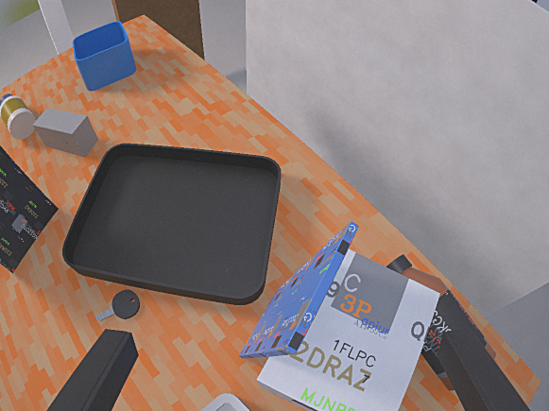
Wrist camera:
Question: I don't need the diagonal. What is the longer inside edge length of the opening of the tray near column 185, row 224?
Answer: 20.6 centimeters

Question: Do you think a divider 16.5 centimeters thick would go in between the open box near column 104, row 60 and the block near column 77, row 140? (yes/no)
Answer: No

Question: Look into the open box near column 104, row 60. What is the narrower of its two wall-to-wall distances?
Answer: 8.4 centimeters

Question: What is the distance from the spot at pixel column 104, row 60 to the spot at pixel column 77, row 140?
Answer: 15.6 centimeters

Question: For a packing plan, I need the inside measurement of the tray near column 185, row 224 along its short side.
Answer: 15.5 centimeters

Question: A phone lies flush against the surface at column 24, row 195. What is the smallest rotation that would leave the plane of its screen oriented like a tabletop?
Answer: 66 deg

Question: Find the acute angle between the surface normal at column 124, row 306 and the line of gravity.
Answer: 0 deg

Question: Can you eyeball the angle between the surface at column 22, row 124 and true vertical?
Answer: 0 deg

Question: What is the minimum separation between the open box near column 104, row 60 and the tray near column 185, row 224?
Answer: 17.1 centimeters

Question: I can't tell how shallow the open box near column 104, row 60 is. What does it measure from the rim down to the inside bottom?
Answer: 5.9 centimeters

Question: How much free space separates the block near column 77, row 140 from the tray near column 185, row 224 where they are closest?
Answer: 4.7 centimeters

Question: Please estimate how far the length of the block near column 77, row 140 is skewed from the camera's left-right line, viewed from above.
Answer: 18 deg

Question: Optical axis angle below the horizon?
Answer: 57 deg

